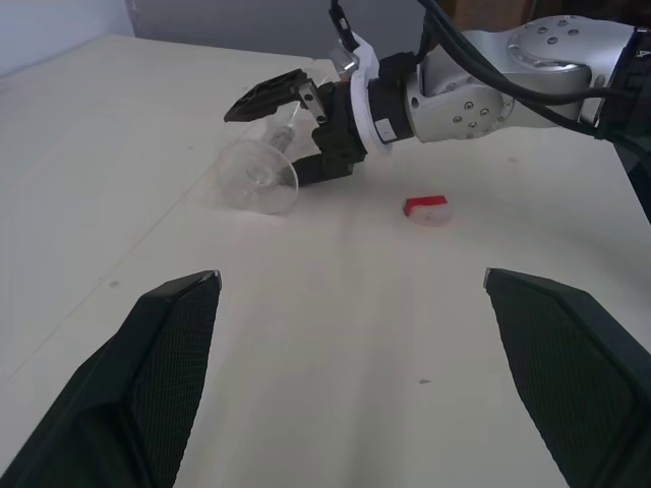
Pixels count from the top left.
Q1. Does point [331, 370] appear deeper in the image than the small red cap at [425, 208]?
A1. no

